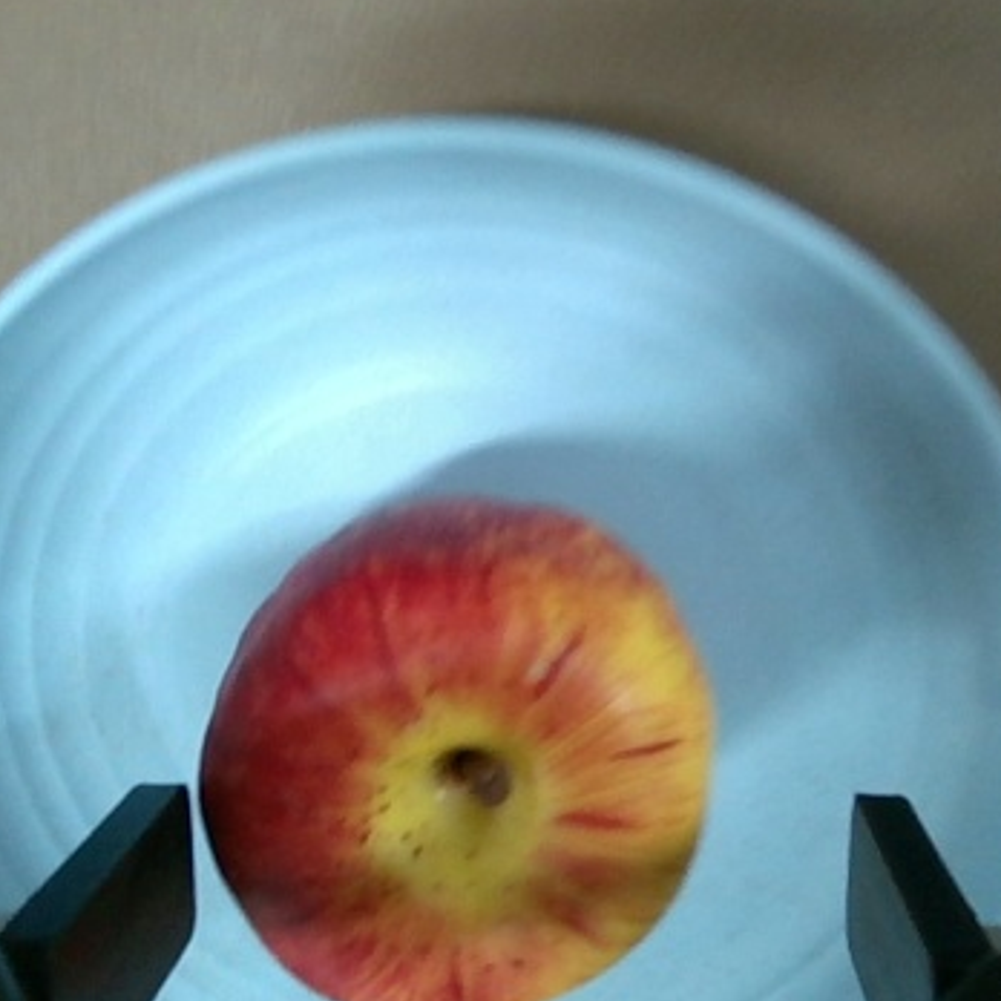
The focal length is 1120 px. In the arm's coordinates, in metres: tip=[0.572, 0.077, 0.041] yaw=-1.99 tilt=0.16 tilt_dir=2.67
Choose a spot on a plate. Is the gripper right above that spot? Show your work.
Plate: at (815, 458)
Spot straight below the gripper: (523, 859)
Gap right in the image ~ 0.048 m
Gap up in the image ~ 0.051 m
Image right, in the arm's axes = (cos(yaw), sin(yaw)) = (cos(-1.99), sin(-1.99)) = (-0.407, -0.913)
Image up, in the arm's axes = (-sin(yaw), cos(yaw)) = (0.913, -0.407)
Move = gap right * image right + gap up * image up = 0.048 * (-0.407, -0.913) + 0.051 * (0.913, -0.407) = (0.027, -0.065) m
Goal = tip + move = (0.572, 0.077) + (0.027, -0.065) = (0.599, 0.012) m
Distance to move = sqrt(0.027**2 + (-0.065)**2) = 0.070 m
Lined up (within 0.02 m)? 0.070 >= 0.02, so no
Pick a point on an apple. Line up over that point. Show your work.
Apple: at (461, 749)
Spot straight below the gripper: (523, 859)
Gap right in the image ~ -0.006 m
Gap up in the image ~ 0.028 m
Image right, in the arm's axes = (cos(yaw), sin(yaw)) = (cos(-1.99), sin(-1.99)) = (-0.407, -0.913)
Image up, in the arm's axes = (-sin(yaw), cos(yaw)) = (0.913, -0.407)
Move = gap right * image right + gap up * image up = -0.006 * (-0.407, -0.913) + 0.028 * (0.913, -0.407) = (0.028, -0.006) m
Goal = tip + move = (0.572, 0.077) + (0.028, -0.006) = (0.600, 0.071) m
Distance to move = sqrt(0.028**2 + (-0.006)**2) = 0.029 m
Lined up already (within 0.02 m)? 0.029 >= 0.02, so no
